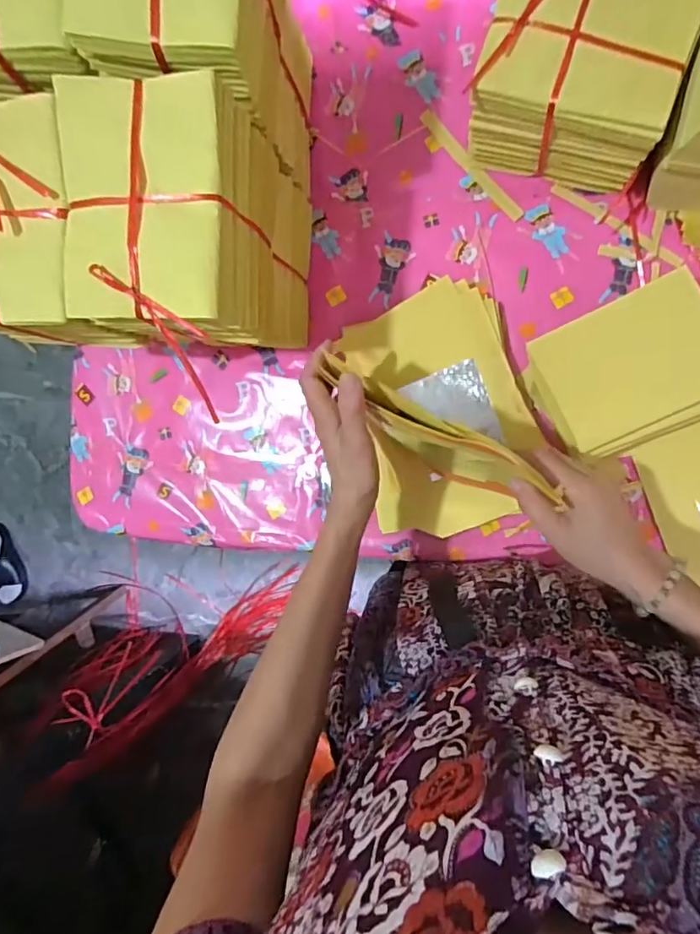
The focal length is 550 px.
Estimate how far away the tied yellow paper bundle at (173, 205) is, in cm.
50.8
